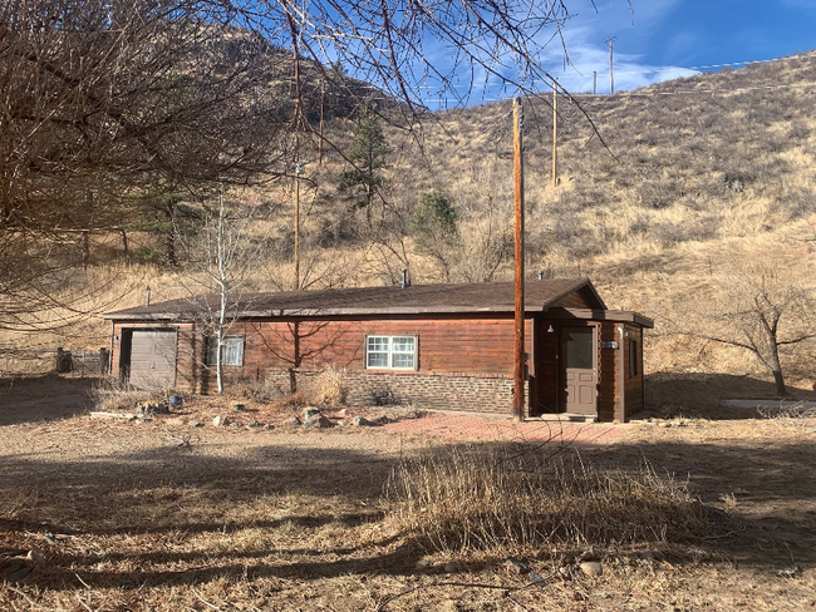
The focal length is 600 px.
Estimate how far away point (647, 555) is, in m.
4.486
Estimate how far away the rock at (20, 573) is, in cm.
399.2
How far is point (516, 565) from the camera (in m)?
4.266
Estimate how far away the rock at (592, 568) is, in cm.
423.8
